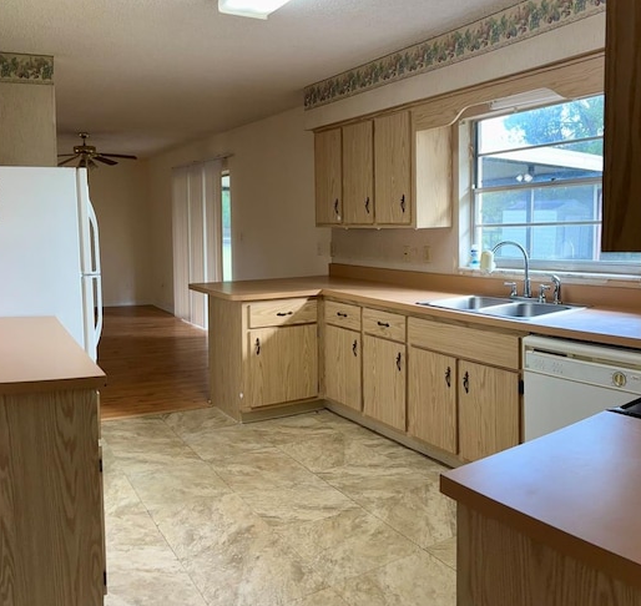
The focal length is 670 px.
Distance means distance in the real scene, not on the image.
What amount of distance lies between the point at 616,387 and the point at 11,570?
2.10 metres

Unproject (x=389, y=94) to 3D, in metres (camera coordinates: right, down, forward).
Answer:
(0.43, -1.29, 4.11)

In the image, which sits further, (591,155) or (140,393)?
(140,393)

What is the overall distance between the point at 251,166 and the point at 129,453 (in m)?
3.61

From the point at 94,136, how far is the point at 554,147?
225 inches

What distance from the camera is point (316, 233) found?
17.9ft

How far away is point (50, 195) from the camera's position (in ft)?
11.6

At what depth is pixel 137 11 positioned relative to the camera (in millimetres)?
3193

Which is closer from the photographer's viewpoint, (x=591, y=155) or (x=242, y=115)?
(x=591, y=155)

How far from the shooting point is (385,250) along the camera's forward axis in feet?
15.2

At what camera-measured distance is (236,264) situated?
23.1 ft

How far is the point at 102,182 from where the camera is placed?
32.4 feet

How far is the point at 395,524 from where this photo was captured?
109 inches

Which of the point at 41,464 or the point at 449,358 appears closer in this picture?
the point at 41,464

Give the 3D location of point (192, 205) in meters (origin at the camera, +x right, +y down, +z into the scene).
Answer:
(-1.59, -1.21, 8.23)

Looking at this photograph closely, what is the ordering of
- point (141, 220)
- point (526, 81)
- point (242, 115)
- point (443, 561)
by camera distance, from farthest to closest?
point (141, 220) → point (242, 115) → point (526, 81) → point (443, 561)

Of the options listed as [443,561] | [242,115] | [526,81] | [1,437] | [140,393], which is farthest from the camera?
[242,115]

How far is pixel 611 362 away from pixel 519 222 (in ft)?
4.68

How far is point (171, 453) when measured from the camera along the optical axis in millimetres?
3635

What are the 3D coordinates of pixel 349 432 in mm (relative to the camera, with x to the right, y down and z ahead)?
(173, 767, 3988)

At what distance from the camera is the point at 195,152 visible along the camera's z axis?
26.3 feet

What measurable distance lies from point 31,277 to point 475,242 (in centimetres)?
254

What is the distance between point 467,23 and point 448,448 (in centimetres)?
219
